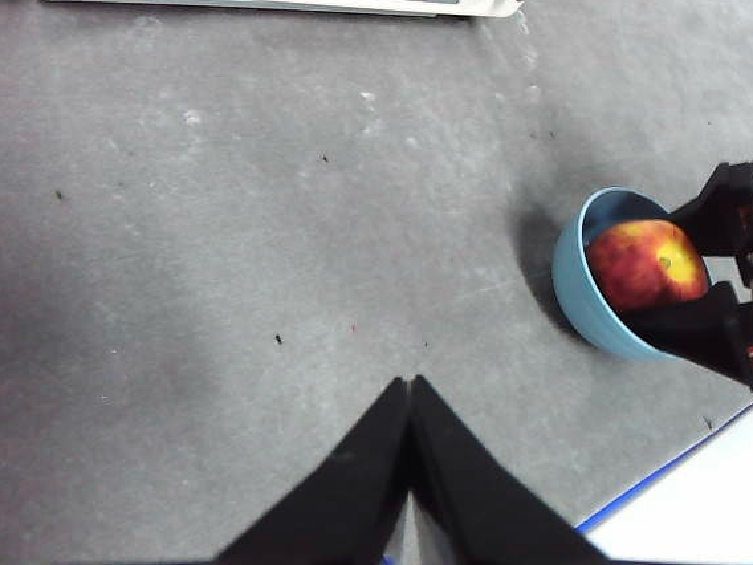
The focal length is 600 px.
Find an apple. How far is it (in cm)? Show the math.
Location: (646, 265)
Opposite edges: (637, 220), (655, 306)
Size in the image = √((655 - 637)² + (306 - 220)²) = 88 px
Physical size ≈ 5.7 cm
Distance from the camera = focal length · physical size / size in the image = 600 · 5.7 / 88 = 38.9 cm
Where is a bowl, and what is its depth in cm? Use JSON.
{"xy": [614, 206], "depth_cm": 42.9}
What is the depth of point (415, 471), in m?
0.108
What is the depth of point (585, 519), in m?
0.360
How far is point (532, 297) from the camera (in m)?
0.420
